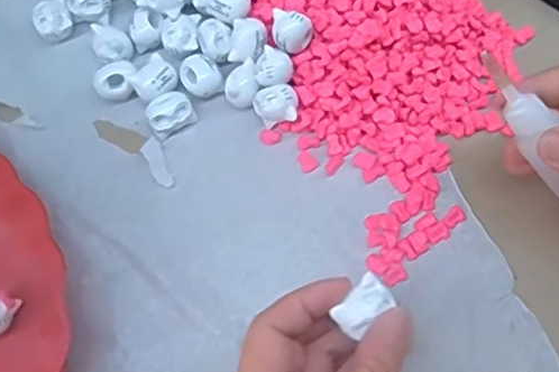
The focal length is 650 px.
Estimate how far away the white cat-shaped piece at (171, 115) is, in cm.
36.0
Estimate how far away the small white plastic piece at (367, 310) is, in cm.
27.1
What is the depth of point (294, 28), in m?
0.342
